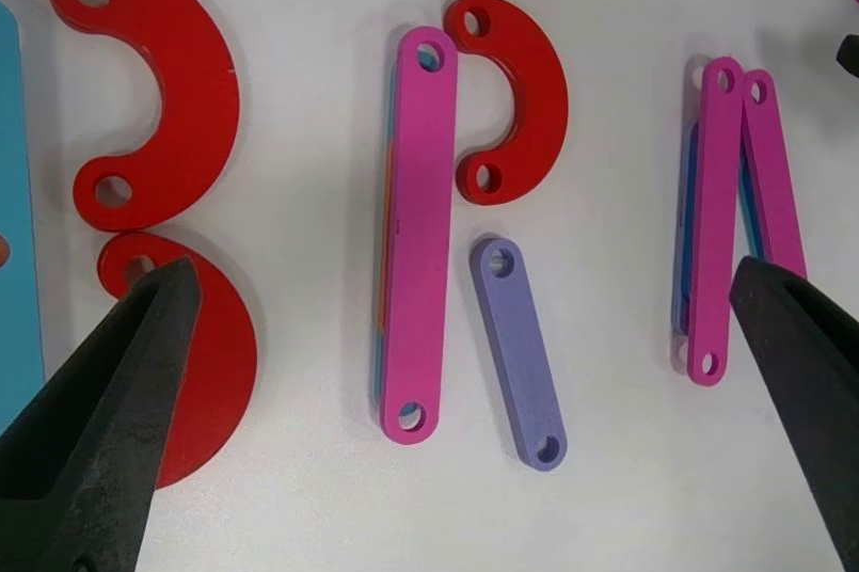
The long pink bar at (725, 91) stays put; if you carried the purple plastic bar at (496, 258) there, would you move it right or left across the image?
right
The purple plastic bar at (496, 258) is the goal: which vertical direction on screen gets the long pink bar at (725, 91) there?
down
